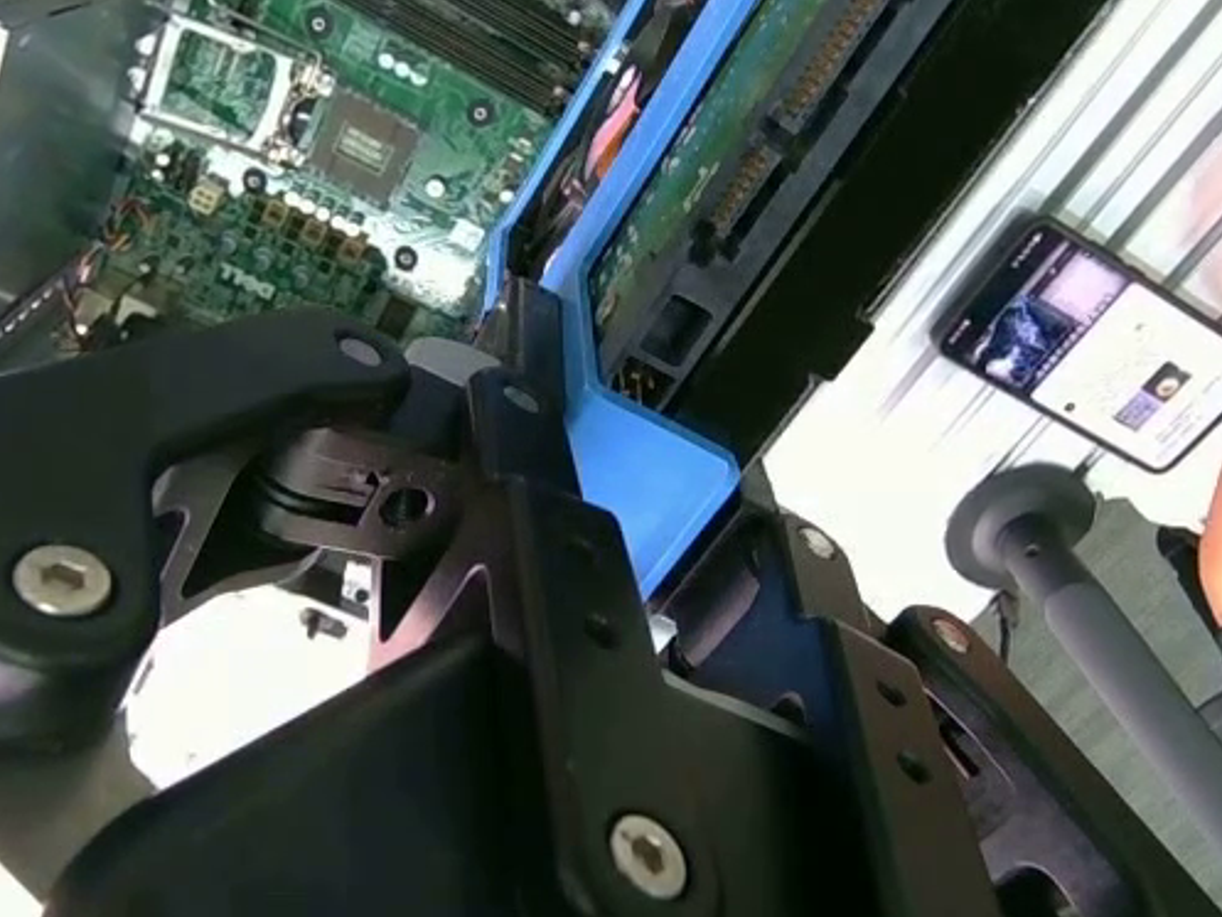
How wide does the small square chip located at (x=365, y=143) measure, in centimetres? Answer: 4.0
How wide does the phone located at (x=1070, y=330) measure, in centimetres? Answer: 7.8
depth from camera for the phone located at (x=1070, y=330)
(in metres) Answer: 0.473
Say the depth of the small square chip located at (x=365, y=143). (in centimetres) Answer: 42.2
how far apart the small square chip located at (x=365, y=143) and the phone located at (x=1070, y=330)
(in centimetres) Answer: 34.7
